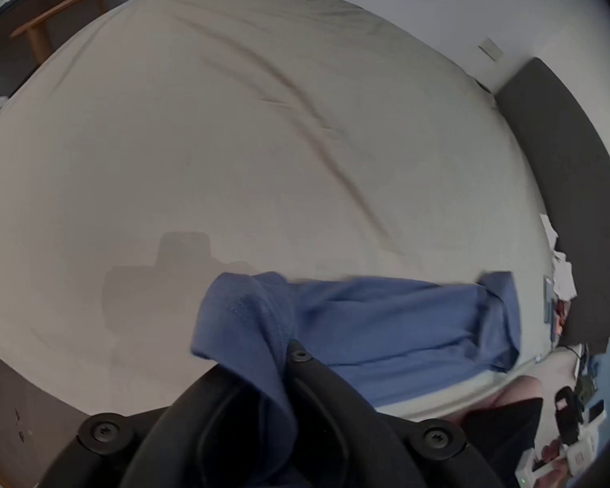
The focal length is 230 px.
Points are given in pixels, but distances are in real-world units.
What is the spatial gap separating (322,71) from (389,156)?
0.23 m

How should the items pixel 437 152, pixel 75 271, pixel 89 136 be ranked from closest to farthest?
1. pixel 75 271
2. pixel 89 136
3. pixel 437 152

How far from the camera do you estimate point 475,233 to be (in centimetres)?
38.9

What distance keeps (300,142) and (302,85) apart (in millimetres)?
144

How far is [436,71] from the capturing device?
651 millimetres

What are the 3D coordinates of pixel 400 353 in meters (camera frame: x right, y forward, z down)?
(0.114, 0.235, 0.125)

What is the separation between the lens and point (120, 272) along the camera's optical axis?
184 millimetres

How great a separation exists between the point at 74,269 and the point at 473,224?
25.45 inches

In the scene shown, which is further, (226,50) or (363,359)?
(226,50)

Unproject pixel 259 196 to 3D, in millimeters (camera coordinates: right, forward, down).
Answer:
(-52, 257, -55)

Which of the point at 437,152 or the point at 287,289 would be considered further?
the point at 437,152

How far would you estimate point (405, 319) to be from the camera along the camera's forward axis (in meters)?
0.24

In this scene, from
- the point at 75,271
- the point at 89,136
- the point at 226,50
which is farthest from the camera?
the point at 226,50

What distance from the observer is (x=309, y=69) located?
36.7 centimetres

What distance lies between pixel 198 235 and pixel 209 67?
0.31 m

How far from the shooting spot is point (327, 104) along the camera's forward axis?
34.4 cm

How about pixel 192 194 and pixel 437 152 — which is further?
pixel 437 152

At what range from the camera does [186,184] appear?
0.23 m

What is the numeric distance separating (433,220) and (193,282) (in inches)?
14.30

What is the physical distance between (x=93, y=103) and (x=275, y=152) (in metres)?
0.33

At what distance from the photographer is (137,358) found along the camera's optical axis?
17.3 centimetres

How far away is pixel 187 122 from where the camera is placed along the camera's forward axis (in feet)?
0.83

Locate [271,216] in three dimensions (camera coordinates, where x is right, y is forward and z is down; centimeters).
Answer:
(-3.7, 25.5, -3.1)
